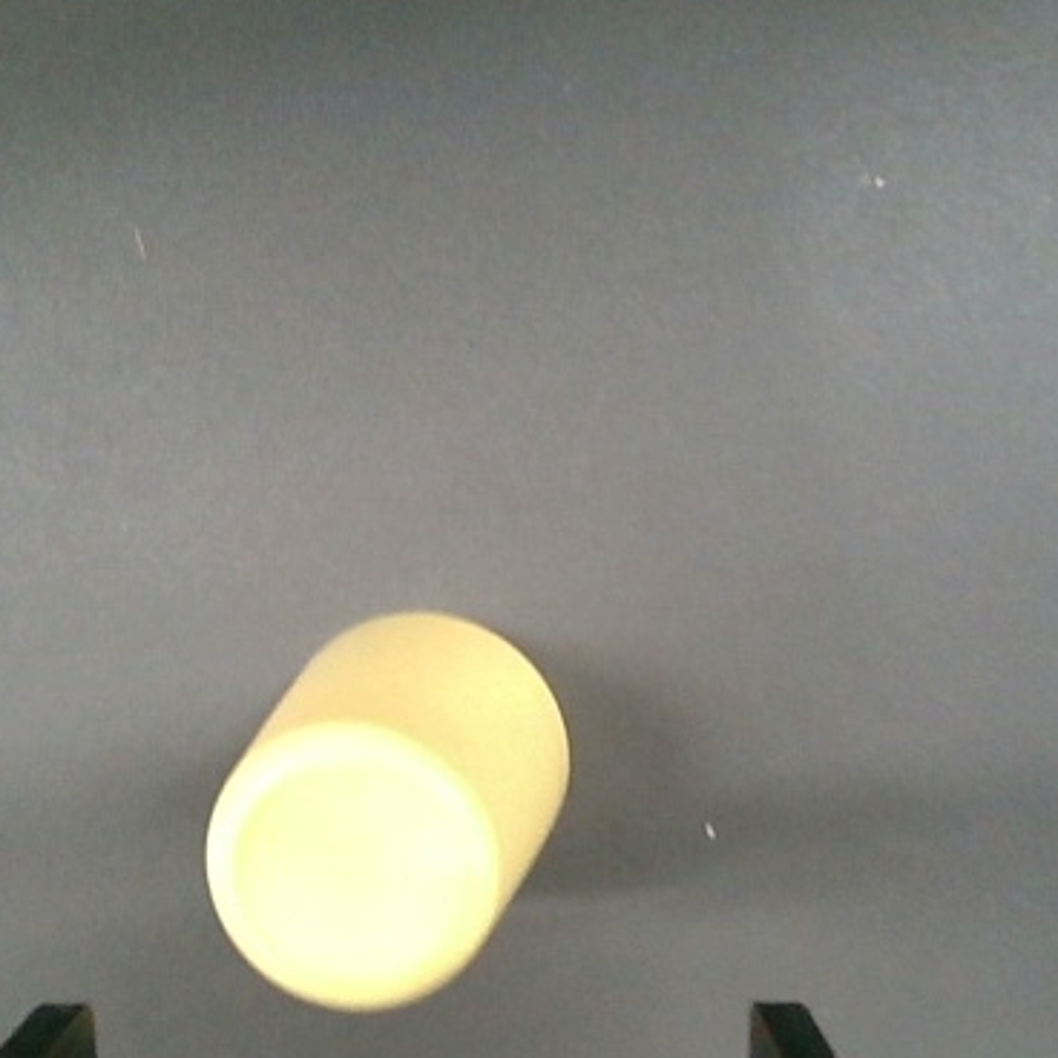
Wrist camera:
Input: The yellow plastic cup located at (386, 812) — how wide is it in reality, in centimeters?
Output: I'd put it at 6 centimeters.
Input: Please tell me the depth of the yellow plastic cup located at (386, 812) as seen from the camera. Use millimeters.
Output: Looks like 203 millimeters.
